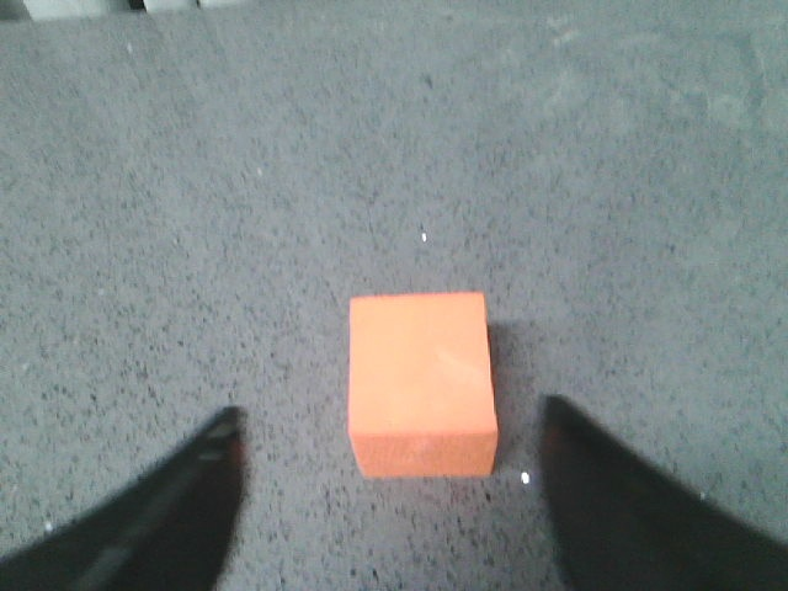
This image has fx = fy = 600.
(1) Is the orange cube on the gripper's line, within 0.03 metres? True or false?
Solution: False.
(2) What's the remaining forward stroke to the orange cube in meters? Tell me briefly.
Solution: About 0.113 metres along the axis.
